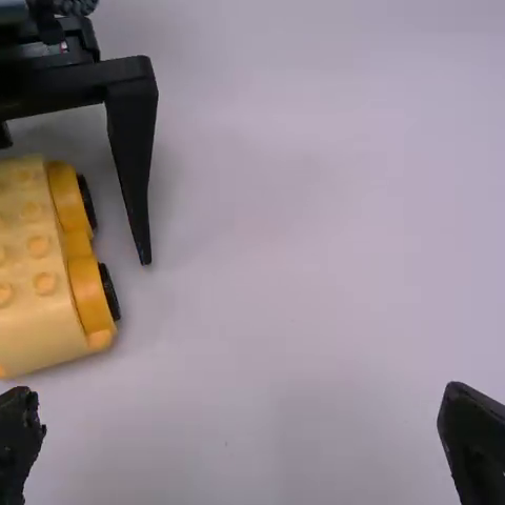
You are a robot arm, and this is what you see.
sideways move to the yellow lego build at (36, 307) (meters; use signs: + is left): 0.07
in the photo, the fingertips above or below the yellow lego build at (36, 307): below
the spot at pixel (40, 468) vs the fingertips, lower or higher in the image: lower
